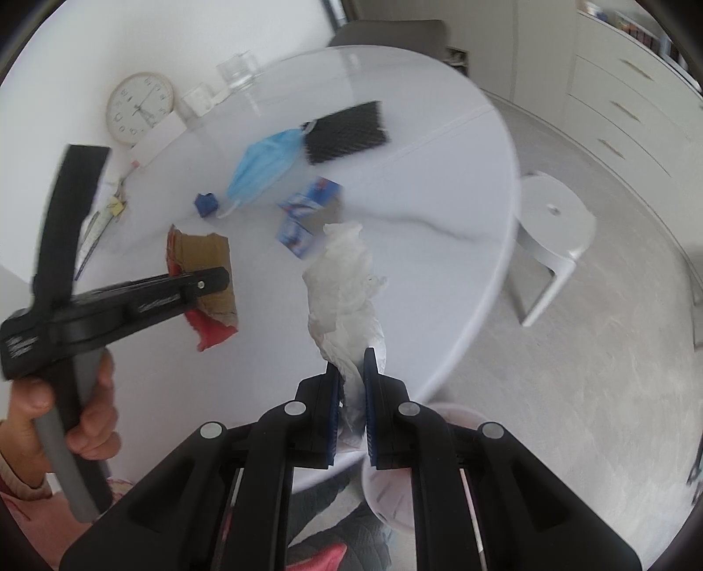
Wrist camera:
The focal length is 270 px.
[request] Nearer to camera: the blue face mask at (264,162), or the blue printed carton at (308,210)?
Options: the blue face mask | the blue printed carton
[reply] the blue printed carton
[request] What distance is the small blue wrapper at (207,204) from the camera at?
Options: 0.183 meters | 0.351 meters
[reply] 0.351 meters
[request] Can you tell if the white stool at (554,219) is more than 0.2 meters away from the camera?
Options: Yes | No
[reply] Yes
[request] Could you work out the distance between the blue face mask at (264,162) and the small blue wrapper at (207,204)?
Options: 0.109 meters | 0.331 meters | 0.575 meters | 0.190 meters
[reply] 0.109 meters
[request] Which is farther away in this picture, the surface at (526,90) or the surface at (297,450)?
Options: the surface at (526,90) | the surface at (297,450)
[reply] the surface at (526,90)
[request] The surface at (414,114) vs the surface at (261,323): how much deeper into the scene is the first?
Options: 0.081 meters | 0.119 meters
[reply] 0.081 meters
